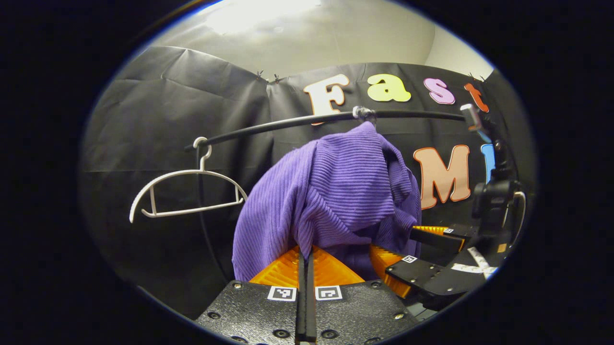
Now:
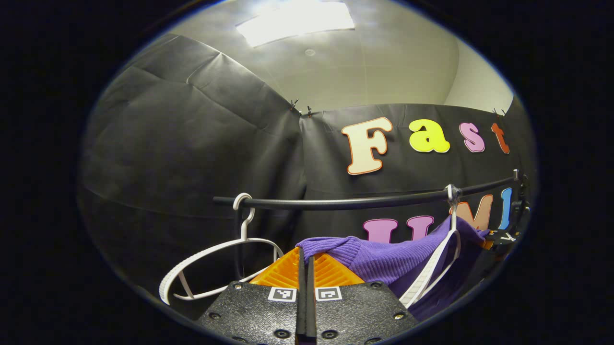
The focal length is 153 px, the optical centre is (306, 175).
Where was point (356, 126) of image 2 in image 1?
[316, 84]
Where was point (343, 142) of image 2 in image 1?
[305, 99]
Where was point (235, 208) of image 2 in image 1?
[195, 146]
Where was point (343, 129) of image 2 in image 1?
[305, 88]
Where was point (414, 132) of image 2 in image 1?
[372, 85]
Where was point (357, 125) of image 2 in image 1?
[317, 83]
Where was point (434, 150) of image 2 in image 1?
[393, 99]
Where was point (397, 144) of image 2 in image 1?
[355, 96]
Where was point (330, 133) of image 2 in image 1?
[294, 93]
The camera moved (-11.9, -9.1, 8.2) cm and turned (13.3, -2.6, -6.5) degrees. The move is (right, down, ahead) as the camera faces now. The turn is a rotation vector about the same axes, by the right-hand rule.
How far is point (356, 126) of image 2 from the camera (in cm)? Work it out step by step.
Same point in image 1: (316, 84)
Lens distortion: too large to triangulate
Estimated depth ≈ 73.7 cm
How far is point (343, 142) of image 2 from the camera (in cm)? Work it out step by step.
Same point in image 1: (305, 99)
Lens distortion: too large to triangulate
Estimated depth ≈ 74.9 cm
